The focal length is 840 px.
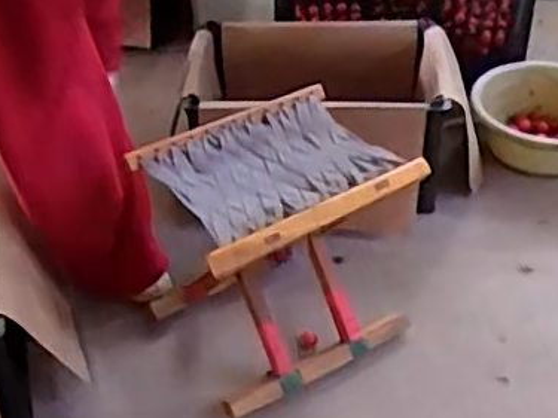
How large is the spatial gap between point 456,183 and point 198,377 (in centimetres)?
57.4

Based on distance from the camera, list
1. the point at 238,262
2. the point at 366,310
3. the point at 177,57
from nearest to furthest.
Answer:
the point at 238,262 → the point at 366,310 → the point at 177,57

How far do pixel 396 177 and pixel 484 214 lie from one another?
444mm

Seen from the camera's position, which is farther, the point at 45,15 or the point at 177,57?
the point at 177,57

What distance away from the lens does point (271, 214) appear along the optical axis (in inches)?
39.18

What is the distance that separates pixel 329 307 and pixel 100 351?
1.071ft

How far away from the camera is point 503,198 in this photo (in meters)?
1.446

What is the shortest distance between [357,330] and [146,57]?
2.854ft

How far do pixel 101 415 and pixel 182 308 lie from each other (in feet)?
0.641

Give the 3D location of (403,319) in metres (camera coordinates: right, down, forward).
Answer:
(0.175, 0.154, 1.194)

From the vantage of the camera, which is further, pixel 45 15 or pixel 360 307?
pixel 360 307

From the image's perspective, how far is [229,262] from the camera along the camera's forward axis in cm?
93.3

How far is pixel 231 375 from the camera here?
1.158 meters

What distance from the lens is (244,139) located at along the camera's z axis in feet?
3.590

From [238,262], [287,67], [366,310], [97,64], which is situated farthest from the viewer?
[287,67]

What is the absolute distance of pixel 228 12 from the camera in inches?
76.17

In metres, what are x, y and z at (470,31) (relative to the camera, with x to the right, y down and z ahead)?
(0.357, -0.330, 1.602)

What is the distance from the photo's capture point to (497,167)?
149.5 cm

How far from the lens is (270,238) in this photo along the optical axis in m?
0.942

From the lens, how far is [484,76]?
1562 mm

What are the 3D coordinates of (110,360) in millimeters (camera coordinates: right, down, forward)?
(-234, 212, 1164)

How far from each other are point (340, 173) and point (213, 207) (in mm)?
171
